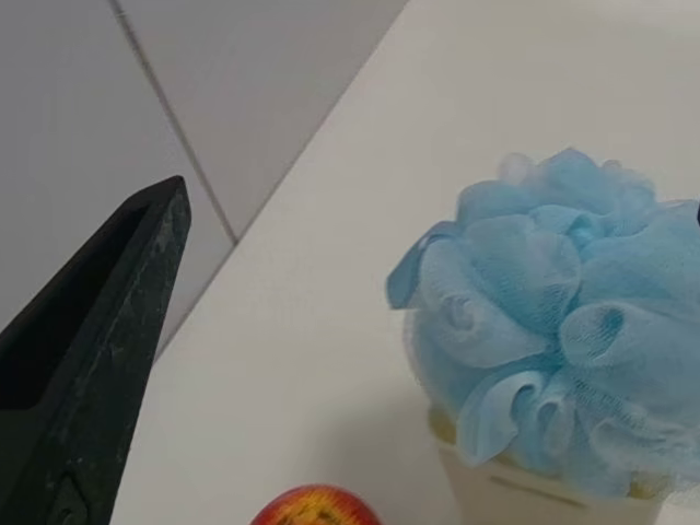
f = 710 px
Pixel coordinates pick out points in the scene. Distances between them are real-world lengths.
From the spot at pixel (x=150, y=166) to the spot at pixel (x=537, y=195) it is 27.7 centimeters.
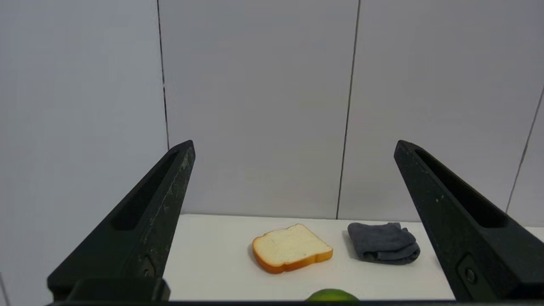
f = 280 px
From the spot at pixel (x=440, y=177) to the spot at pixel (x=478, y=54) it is 61.6 centimeters.
